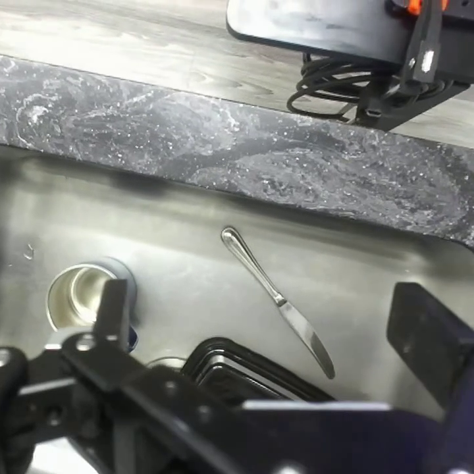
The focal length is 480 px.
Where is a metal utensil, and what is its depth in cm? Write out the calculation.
Pixel: (233, 241)
Edge pixels: (224, 228), (334, 370)
Size in the image = √((334 − 224)² + (370 − 228)²) = 180 px
True size ≈ 22.5 cm
Distance from the camera = focal length × true size ÷ size in the image = 480 × 22.5 ÷ 180 = 60.0 cm
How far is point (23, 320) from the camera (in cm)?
63.0
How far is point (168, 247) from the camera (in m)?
0.61
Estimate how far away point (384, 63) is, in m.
0.44
